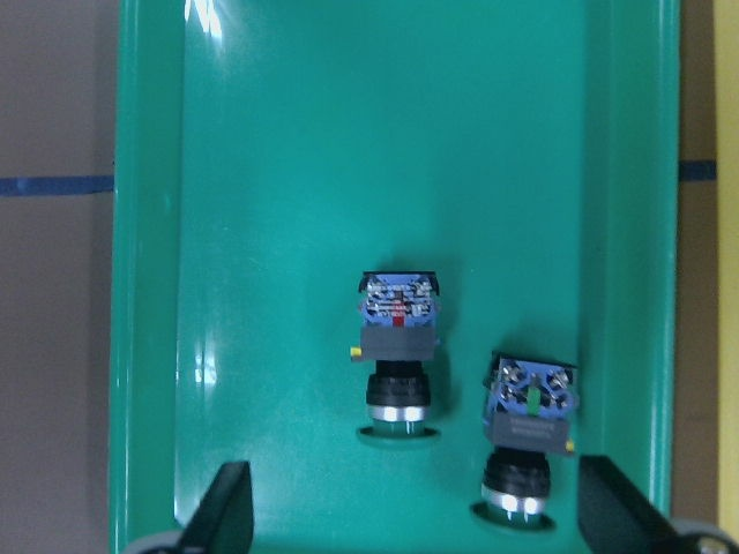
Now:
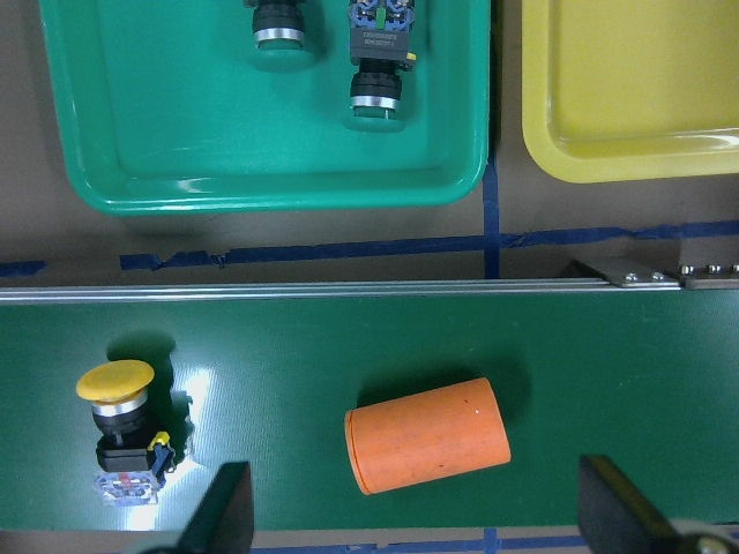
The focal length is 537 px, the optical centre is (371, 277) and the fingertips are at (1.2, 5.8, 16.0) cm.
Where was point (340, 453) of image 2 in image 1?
out of view
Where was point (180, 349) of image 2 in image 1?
out of view
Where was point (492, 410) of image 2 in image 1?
out of view
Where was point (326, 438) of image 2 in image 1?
out of view
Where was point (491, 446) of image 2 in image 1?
out of view
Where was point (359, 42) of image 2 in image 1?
[505, 429]
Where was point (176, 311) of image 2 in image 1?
out of view
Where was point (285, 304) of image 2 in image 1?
out of view
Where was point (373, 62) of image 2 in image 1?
[520, 454]
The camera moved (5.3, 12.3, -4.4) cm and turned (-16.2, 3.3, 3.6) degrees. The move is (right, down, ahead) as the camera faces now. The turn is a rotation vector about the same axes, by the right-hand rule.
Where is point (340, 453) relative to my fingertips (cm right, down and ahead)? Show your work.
Same point in image 1: out of view, so can't triangulate
Depth by eye ≈ 31.9 cm
Right of the camera = (x − centre x) × depth / focal length = (340 − 371) × 31.9 / 537 = -1.8 cm
Down from the camera = (y − centre y) × depth / focal length = (453 − 277) × 31.9 / 537 = 10.5 cm
From the fingertips = (right, down, depth) − fingertips = (-1.8, 10.5, 31.9) − (1.2, 5.8, 16.0) = (-3.0, 4.7, 15.9) cm
Between the fingers? no
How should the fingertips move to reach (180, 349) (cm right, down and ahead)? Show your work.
Same point in image 1: out of view, so can't triangulate
Depth by eye ≈ 30.4 cm
Right of the camera = (x − centre x) × depth / focal length = (180 − 371) × 30.4 / 537 = -10.8 cm
Down from the camera = (y − centre y) × depth / focal length = (349 − 277) × 30.4 / 537 = 4.1 cm
From the fingertips = (right, down, depth) − fingertips = (-10.8, 4.1, 30.4) − (1.2, 5.8, 16.0) = (-12.0, -1.7, 14.4) cm
Between the fingers? no
